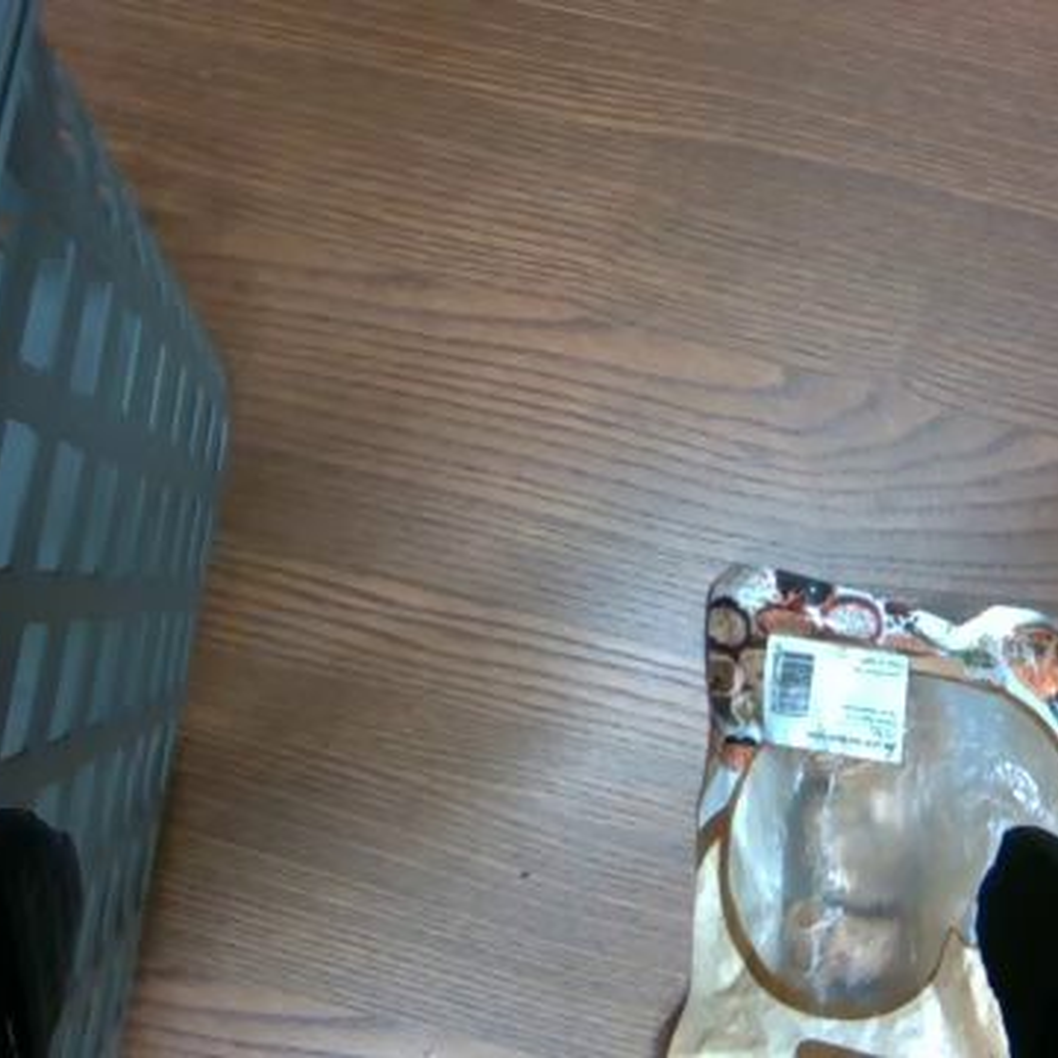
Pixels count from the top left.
width of the white barcode label located at 833,703?
=> 4.8 centimeters
What's the distance from my viewpoint to the white barcode label located at 833,703?
=> 33.9 centimeters
